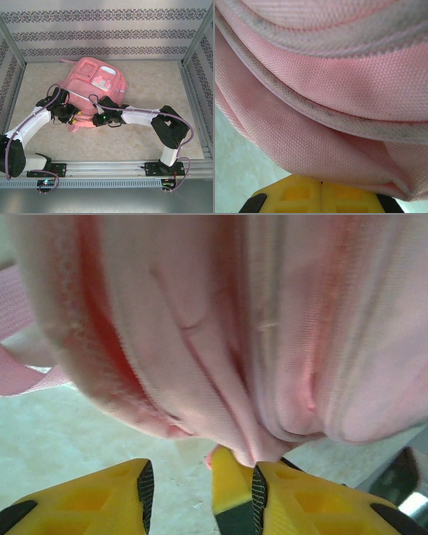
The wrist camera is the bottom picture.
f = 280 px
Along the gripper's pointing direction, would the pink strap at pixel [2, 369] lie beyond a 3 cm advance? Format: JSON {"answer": true}
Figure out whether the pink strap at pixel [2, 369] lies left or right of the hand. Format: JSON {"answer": "left"}
